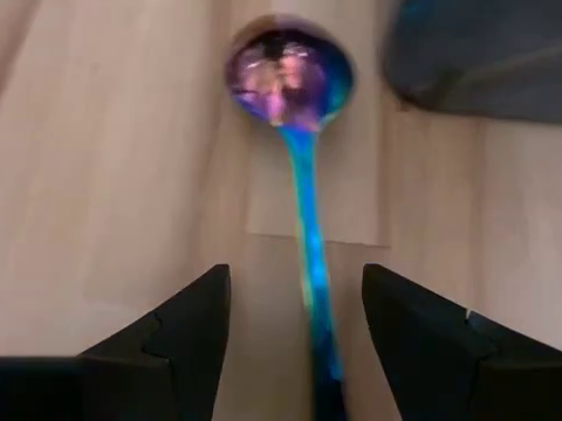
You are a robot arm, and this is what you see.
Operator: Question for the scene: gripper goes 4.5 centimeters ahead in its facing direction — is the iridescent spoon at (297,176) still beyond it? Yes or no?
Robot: no
